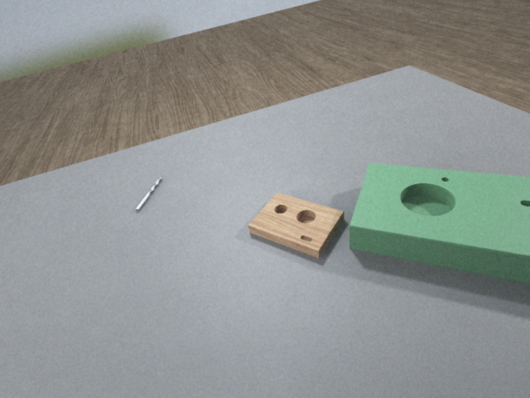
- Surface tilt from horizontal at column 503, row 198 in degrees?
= 0
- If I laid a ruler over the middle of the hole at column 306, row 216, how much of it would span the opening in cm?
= 2.0
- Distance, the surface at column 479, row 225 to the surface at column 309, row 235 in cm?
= 14.3
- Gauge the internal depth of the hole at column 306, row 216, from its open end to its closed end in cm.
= 0.9
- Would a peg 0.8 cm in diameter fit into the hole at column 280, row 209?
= yep
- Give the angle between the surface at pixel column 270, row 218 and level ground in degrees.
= 0
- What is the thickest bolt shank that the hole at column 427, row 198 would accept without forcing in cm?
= 4.7
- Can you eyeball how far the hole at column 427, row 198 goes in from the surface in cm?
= 1.6
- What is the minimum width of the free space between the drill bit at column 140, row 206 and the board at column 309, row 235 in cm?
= 15.7
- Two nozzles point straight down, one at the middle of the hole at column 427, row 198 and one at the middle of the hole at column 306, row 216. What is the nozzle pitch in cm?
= 11.4
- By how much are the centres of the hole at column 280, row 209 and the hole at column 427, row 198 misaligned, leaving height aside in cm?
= 14.3
